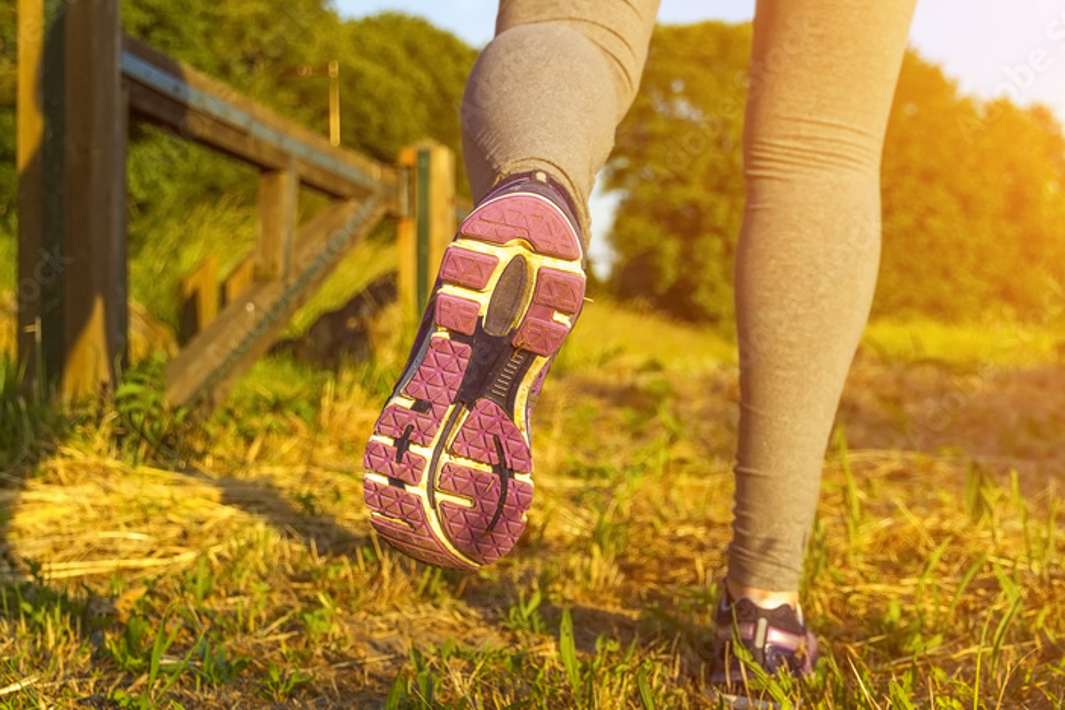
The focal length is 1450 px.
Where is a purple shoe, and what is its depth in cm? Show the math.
Location: (477, 381)
Opposite edges: (422, 560), (540, 181)
Size in pixels = sqrt((540 - 422)^2 + (560 - 181)^2) = 397 px
Physical size: about 25.5 cm
Depth = focal length * physical size / size in pixels = 1450 * 25.5 / 397 = 93.1 cm
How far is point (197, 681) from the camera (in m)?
1.07
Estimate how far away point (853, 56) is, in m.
1.11
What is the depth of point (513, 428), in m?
0.94
